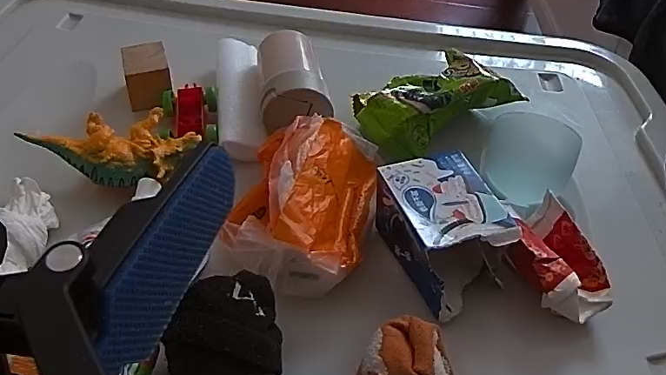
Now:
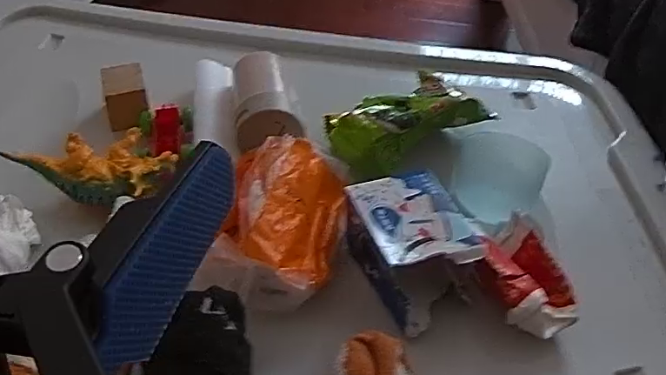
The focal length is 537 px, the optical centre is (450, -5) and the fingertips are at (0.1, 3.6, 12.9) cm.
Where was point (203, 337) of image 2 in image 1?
[229, 324]
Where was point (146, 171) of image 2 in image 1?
[169, 152]
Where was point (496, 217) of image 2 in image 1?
[527, 199]
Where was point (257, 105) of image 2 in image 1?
[285, 84]
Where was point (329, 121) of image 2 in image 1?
[357, 100]
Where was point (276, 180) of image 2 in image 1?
[305, 161]
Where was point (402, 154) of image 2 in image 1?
[432, 135]
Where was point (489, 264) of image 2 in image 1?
[524, 247]
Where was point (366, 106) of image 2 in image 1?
[395, 86]
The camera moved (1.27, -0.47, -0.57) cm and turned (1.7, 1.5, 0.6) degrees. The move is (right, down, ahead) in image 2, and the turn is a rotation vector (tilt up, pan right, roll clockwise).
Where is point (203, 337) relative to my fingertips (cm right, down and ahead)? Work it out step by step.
Match in image 1: (229, 324)
Lens distortion: too large to triangulate
Estimated depth: about 17.5 cm
Right of the camera: about -10.4 cm
Down from the camera: about 14.4 cm
From the fingertips = (right, down, depth) - fingertips = (-10.4, 14.4, 17.5) - (0.1, 3.6, 12.9) = (-10.5, 10.8, 4.6) cm
Between the fingers? no
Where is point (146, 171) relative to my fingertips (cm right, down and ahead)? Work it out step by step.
Match in image 1: (169, 152)
Lens distortion: too large to triangulate
Estimated depth: about 28.3 cm
Right of the camera: about -19.0 cm
Down from the camera: about 11.0 cm
From the fingertips = (right, down, depth) - fingertips = (-19.0, 11.0, 28.3) - (0.1, 3.6, 12.9) = (-19.1, 7.4, 15.4) cm
Between the fingers? no
